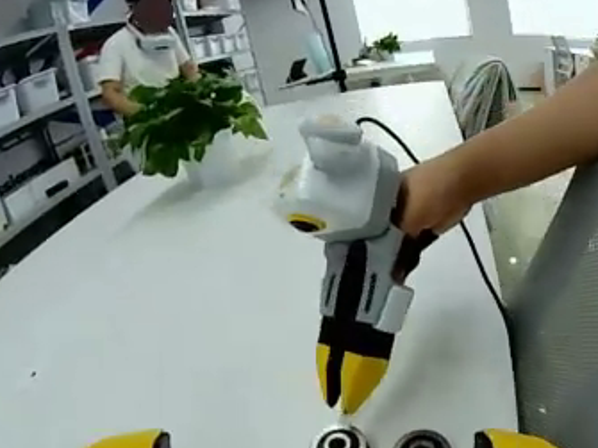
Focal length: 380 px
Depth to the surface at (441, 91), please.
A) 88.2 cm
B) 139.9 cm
B
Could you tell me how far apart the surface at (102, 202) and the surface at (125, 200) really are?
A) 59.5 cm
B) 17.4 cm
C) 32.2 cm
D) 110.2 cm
B
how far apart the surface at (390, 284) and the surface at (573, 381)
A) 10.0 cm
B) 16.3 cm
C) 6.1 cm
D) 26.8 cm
B
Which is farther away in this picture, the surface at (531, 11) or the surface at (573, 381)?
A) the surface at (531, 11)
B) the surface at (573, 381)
A
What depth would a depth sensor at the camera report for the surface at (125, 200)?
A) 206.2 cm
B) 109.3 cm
B
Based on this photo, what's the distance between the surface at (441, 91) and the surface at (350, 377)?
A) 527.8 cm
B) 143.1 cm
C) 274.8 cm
B
